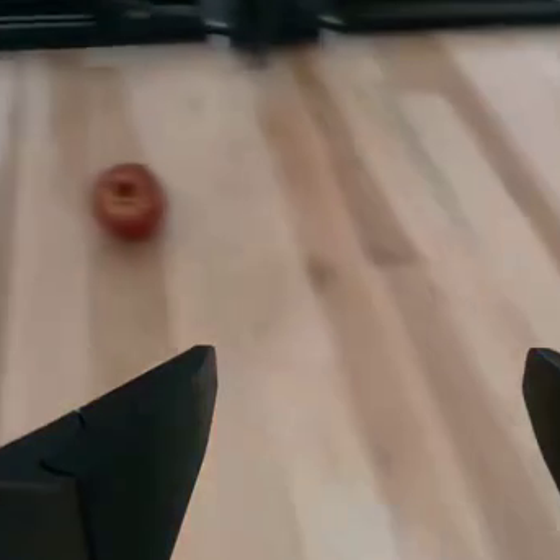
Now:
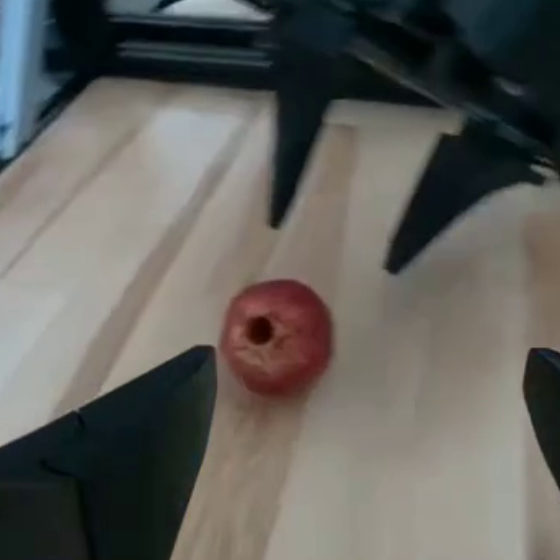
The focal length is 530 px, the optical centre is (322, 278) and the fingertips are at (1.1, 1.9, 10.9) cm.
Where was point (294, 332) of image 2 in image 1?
[144, 190]
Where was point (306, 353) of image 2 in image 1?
[152, 203]
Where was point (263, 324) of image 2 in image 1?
[127, 186]
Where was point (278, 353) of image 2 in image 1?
[141, 202]
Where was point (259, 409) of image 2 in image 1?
[132, 251]
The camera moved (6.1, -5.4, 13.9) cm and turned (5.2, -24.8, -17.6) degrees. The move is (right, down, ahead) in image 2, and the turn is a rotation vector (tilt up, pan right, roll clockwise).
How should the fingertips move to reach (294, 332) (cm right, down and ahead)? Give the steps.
Same point in image 1: (144, 190)
Lens distortion: small
With the camera's turn undone = (144, 190) rotated by (-5.2, 24.8, 17.6) degrees = (403, 228)
Shift in x = 403 - 294 = 109 px
Pixels from centre = 403 - 322 = 81 px
Depth = (focal length * move right - pixels from centre * move ahead) / shift = (530 * 6.1 - 81 * 13.9) / 109 = (3233 - 1125.9) / 109 = 2107.1 / 109 = 19.3 cm
Right of the camera = (x - centre x) * depth / focal length = (294 - 322) * 19.3 / 530 = -1.0 cm
Down from the camera = (y - centre y) * depth / focal length = (332 - 278) * 19.3 / 530 = 2.0 cm
Offset = (right, down, depth) - fingertips = (-1.0, 2.0, 19.3) - (1.1, 1.9, 10.9) = (-2.1, 0.1, 8.4) cm
Would closing now pinch that exact spot? no
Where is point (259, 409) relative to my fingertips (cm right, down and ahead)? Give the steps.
Same point in image 1: (132, 251)
Lens distortion: small
With the camera's turn undone = (132, 251) rotated by (-5.2, 24.8, 17.6) degrees = (375, 280)
Shift in y = 280 - 409 = -129 px
Pixels from centre = 280 - 278 = 2 px
Depth = (focal length * move down - pixels from centre * move ahead) / shift = (530 * (-5.4) - 2 * 13.9) / (-129) = (-2862 - 27.8) / (-129) = -2889.8 / (-129) = 22.4 cm
Right of the camera = (x - centre x) * depth / focal length = (259 - 322) * 22.4 / 530 = -2.7 cm
Down from the camera = (y - centre y) * depth / focal length = (409 - 278) * 22.4 / 530 = 5.5 cm
Offset = (right, down, depth) - fingertips = (-2.7, 5.5, 22.4) - (1.1, 1.9, 10.9) = (-3.8, 3.6, 11.5) cm
Would closing now pinch that exact spot? no
